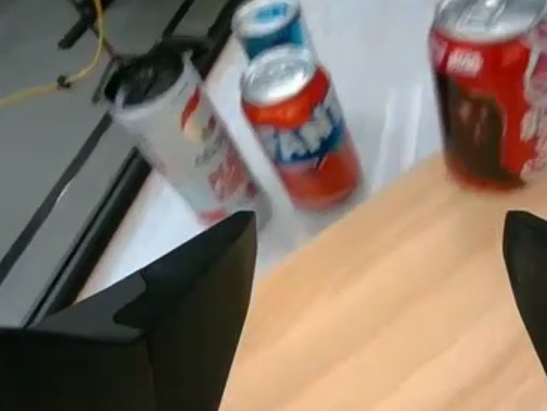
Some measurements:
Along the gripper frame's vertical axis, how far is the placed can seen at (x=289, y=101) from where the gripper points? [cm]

down by 2.3cm

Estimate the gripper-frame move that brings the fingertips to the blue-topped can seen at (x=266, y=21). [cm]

left by 6.0cm / up by 2.0cm / forward by 26.7cm

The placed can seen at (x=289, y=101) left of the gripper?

yep

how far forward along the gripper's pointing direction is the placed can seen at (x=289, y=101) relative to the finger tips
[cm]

20.5cm

